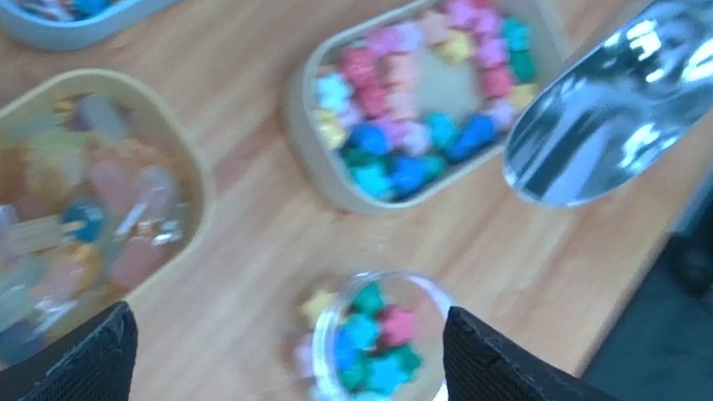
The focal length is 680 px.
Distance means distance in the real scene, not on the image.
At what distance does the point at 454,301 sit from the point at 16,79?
28.6 centimetres

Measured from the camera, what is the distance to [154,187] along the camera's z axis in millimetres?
337

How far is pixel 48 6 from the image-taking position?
12.52 inches

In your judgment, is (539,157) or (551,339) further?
(551,339)

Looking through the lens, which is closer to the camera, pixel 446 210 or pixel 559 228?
pixel 446 210

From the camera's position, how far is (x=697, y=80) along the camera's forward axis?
275mm

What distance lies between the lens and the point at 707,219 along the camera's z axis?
1.815ft

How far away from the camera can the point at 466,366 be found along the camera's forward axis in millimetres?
129

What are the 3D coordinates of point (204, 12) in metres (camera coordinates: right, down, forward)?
(-0.088, -0.108, 0.389)

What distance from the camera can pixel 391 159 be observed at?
407 mm

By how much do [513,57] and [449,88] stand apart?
0.051m

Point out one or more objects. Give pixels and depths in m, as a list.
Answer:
- bright tray (301, 119): 0.374 m

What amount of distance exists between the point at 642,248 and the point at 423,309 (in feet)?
0.652

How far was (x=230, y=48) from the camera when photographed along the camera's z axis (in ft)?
1.288

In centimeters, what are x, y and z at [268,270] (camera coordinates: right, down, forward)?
(-5.1, 4.0, 38.4)

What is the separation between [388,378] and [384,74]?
18.2cm

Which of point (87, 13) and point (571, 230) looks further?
point (571, 230)

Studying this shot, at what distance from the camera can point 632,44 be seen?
0.260m
